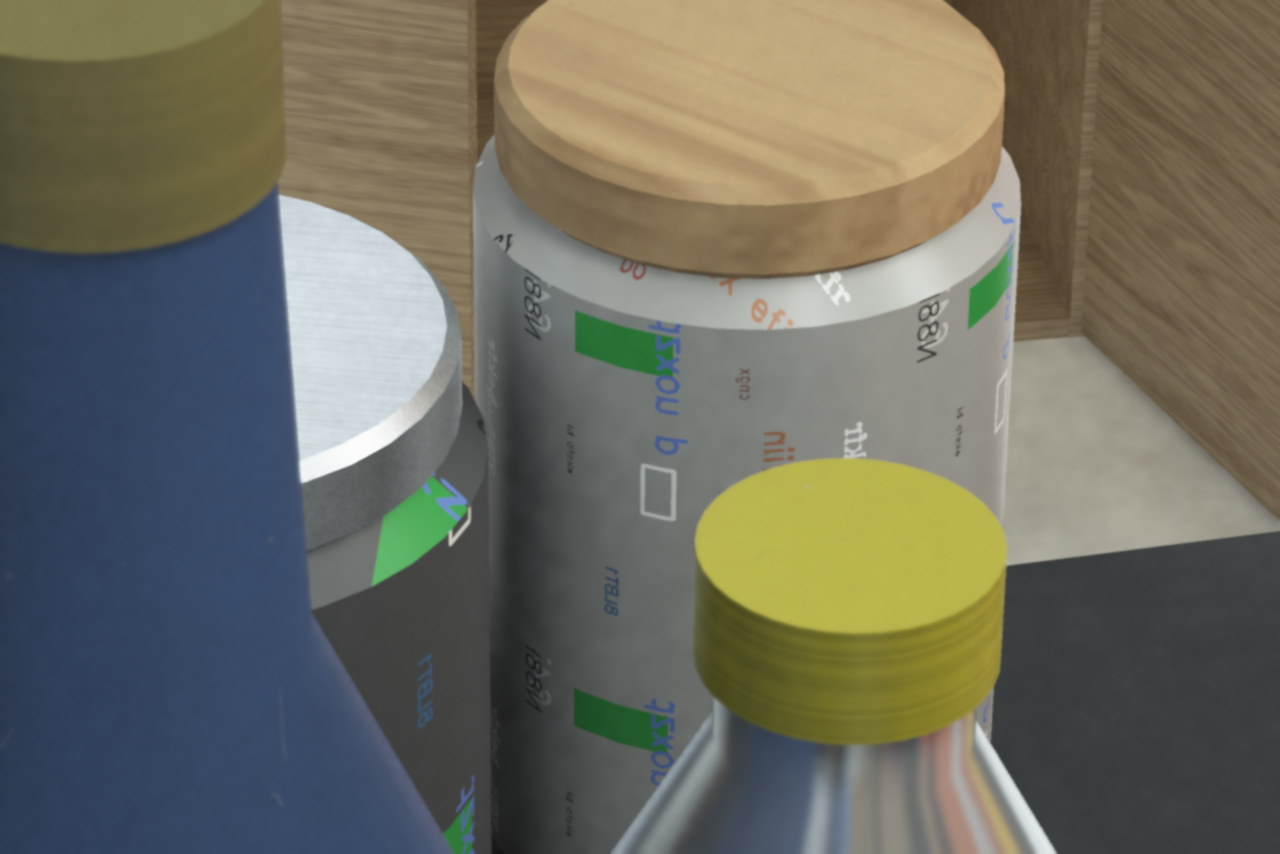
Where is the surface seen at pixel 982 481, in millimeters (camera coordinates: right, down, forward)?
(50, 8, 761)

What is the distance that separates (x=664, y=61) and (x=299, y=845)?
0.32 metres

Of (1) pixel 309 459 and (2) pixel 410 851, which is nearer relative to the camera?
(2) pixel 410 851

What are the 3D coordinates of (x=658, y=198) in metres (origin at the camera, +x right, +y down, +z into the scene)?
(0.003, -0.031, 0.718)

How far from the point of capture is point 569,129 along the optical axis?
729 millimetres

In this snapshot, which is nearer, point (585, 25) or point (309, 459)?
point (309, 459)

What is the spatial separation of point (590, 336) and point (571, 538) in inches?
1.40

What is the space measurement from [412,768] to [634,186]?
8.6cm

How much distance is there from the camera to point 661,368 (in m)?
0.73

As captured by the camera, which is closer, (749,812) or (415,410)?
(749,812)

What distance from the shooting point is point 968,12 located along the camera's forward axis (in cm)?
283.2

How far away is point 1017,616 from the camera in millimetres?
864

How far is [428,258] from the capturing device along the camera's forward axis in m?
2.42

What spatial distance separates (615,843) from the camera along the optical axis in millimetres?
776

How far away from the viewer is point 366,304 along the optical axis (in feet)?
2.39

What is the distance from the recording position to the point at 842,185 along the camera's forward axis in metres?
0.72

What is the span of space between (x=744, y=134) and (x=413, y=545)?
0.07 metres
